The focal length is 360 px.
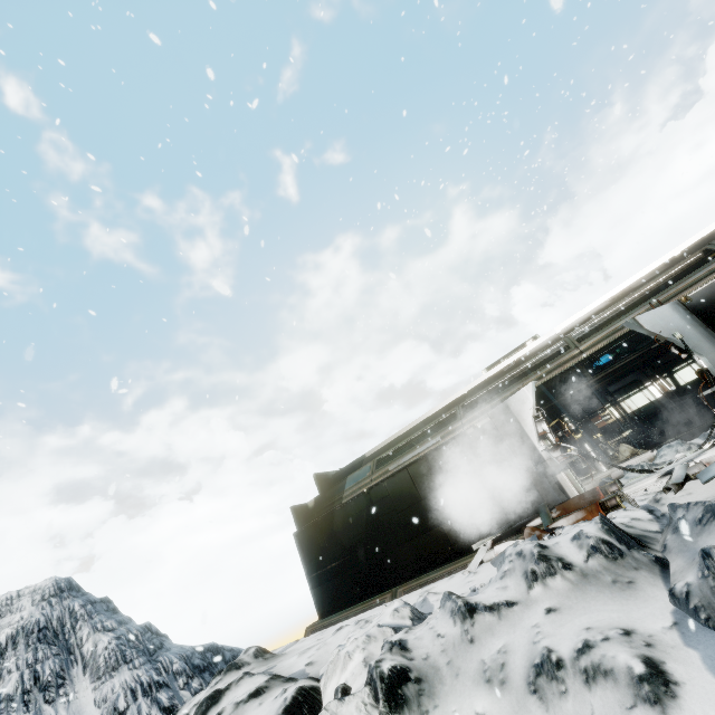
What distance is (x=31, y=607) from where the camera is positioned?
1066cm

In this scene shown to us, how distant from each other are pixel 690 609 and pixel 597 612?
88cm

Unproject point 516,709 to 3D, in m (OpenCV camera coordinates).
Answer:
(1.60, 3.54, 3.59)

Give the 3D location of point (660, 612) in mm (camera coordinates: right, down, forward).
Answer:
(3165, 2664, 3730)

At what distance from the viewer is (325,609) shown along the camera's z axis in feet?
37.3

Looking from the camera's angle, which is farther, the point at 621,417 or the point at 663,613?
the point at 621,417

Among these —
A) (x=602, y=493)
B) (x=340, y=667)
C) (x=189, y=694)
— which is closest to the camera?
(x=340, y=667)

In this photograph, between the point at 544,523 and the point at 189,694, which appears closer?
the point at 544,523

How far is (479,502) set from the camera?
9281 millimetres

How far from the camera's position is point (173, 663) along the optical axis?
396 inches

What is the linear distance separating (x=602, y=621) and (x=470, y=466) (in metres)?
5.68

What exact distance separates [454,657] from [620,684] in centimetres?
204

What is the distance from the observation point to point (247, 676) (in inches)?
301

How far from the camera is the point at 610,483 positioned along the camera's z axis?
24.0 ft

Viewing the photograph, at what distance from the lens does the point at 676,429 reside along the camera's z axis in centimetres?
1359

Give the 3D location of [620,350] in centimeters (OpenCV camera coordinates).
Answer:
(1031, -28, 1402)

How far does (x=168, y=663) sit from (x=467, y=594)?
9198 millimetres

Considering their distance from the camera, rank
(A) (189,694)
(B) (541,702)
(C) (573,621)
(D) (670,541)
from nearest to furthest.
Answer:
(B) (541,702) → (C) (573,621) → (D) (670,541) → (A) (189,694)

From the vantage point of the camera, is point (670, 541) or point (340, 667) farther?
point (340, 667)

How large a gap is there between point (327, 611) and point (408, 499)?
4663 mm

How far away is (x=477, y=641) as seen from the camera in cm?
457

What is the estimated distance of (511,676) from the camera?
12.8 feet

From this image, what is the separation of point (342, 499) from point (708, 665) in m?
10.1
